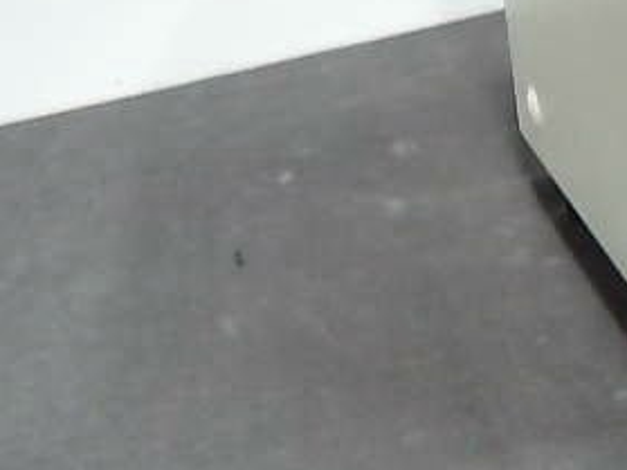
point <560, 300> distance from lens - 382 millimetres
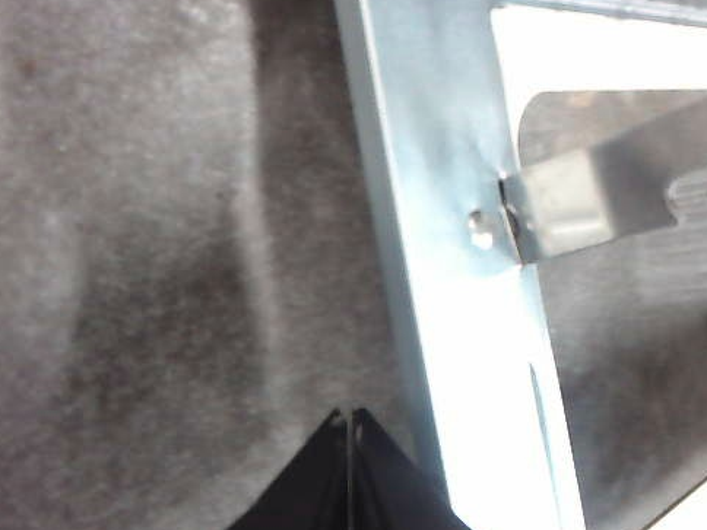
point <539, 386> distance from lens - 148 millimetres
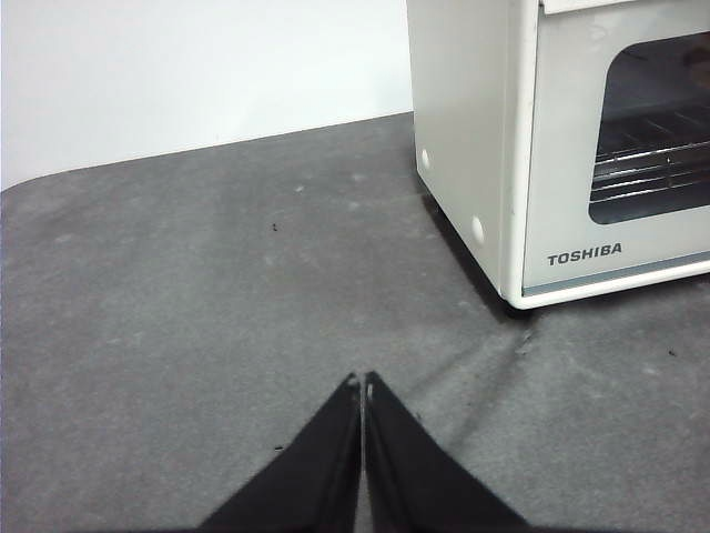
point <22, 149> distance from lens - 651 millimetres
